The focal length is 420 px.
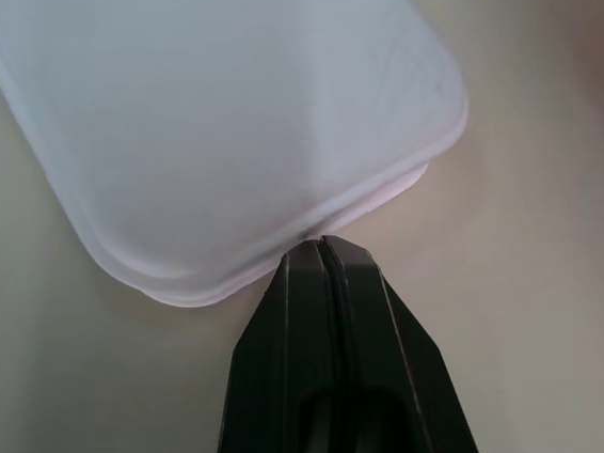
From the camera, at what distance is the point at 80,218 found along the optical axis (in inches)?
3.51

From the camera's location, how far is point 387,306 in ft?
0.216

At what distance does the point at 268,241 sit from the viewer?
8.8cm

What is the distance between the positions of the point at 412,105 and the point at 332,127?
2.1cm

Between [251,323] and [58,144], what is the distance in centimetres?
6.2

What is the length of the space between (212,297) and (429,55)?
0.082 meters

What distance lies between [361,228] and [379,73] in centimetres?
3.9

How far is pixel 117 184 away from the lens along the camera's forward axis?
0.295 ft

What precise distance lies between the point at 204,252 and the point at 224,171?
0.061ft

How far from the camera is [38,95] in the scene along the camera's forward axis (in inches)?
3.83

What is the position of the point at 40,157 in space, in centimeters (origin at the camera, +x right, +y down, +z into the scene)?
(-6.0, -1.6, 9.5)

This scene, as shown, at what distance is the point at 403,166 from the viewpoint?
0.097 meters

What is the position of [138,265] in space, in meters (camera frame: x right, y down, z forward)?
(-0.034, 0.008, 0.086)

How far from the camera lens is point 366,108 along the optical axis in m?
0.100

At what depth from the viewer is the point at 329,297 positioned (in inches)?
2.70

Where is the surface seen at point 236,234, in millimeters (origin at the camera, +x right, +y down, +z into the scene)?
(-14, 2, 88)

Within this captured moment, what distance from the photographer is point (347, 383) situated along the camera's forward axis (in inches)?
2.27

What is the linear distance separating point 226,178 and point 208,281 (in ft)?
0.074
